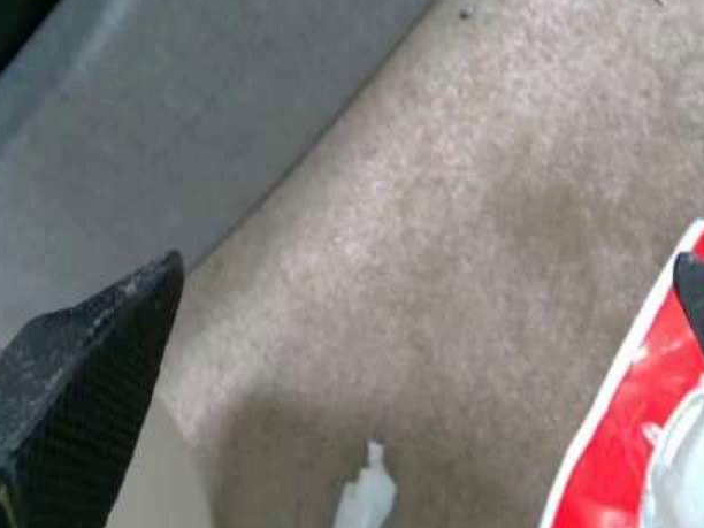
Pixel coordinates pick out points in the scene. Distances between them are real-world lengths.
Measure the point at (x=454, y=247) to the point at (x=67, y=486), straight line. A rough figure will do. 32 centimeters
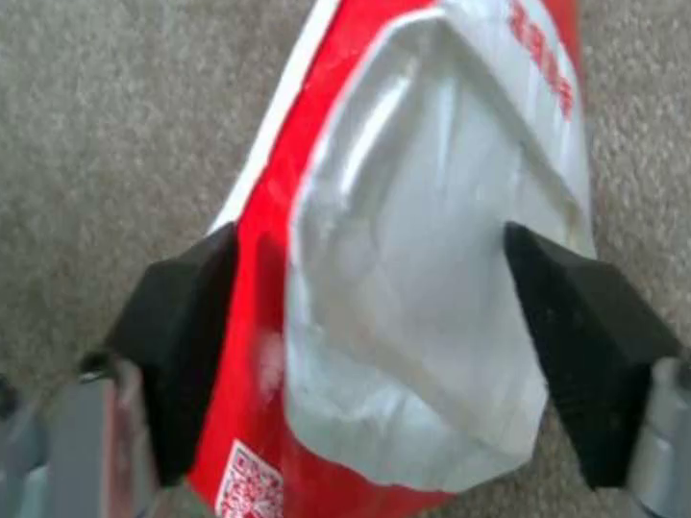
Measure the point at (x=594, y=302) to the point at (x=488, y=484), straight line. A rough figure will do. 8 centimeters
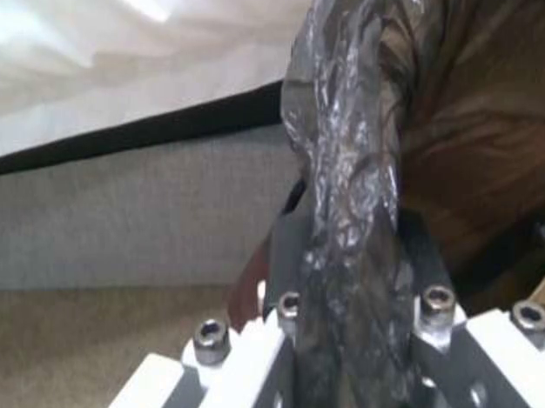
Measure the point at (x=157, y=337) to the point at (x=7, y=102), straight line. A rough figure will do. 25 centimeters
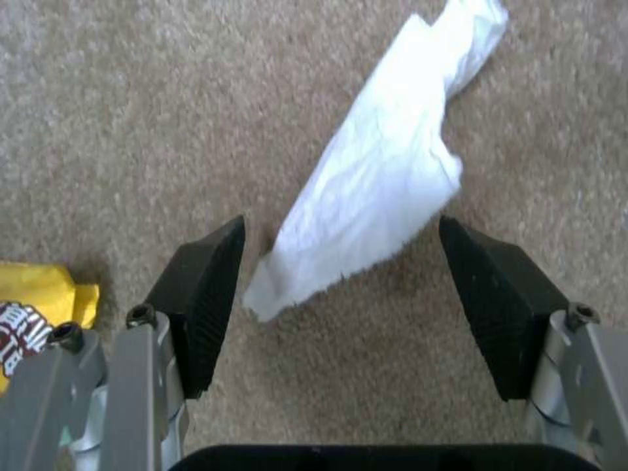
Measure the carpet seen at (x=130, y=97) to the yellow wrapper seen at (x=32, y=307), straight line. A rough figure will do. 8 centimeters
